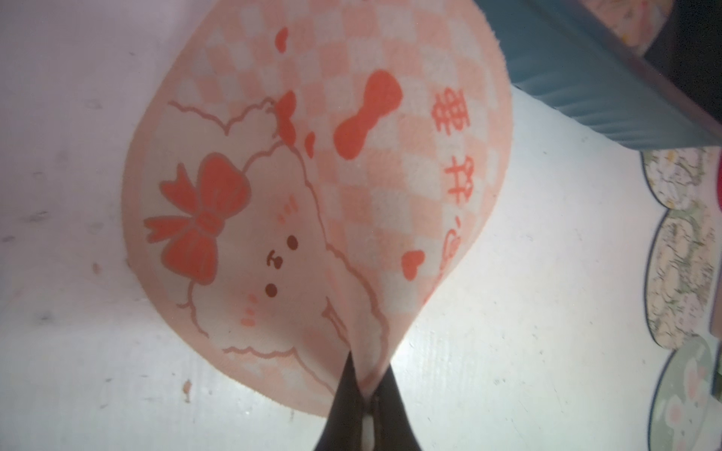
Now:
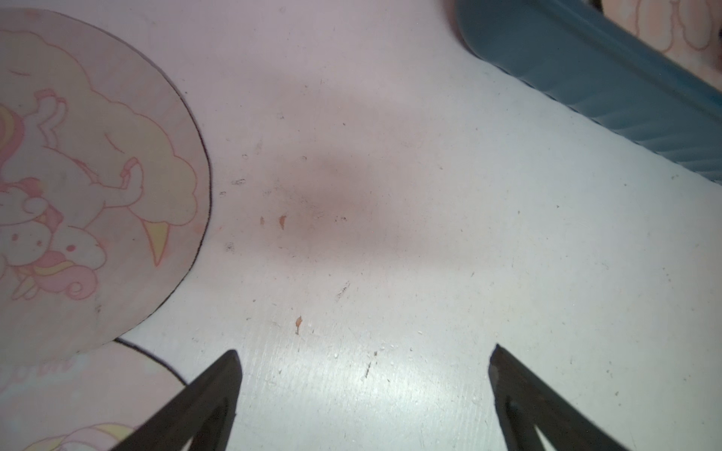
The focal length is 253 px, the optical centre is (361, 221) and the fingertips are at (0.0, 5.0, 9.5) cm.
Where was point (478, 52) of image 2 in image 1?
out of view
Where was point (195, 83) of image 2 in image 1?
out of view
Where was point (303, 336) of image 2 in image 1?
[197, 402]
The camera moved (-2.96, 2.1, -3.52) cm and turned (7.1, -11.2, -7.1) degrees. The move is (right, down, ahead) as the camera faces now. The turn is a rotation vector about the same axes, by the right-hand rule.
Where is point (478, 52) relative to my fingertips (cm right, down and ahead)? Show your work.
In image 1: out of view, so can't triangulate
Depth by eye ~ 17.8 cm
Right of the camera ~ 8.3 cm
Down from the camera ~ -11.2 cm
From the fingertips = (right, down, depth) - fingertips = (8.3, -11.2, 17.8) - (0.0, 5.0, 9.5) = (8.3, -16.2, 8.3) cm
Would closing now pinch that exact spot? no
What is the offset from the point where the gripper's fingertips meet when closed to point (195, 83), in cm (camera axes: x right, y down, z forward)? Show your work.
In image 1: out of view, so can't triangulate
Depth by eye ~ 15.4 cm
Right of the camera ~ -10.2 cm
Down from the camera ~ -7.9 cm
From the fingertips = (right, down, depth) - fingertips = (-10.2, -7.9, 15.4) - (0.0, 5.0, 9.5) = (-10.2, -12.9, 5.9) cm
Would closing now pinch that exact spot? no
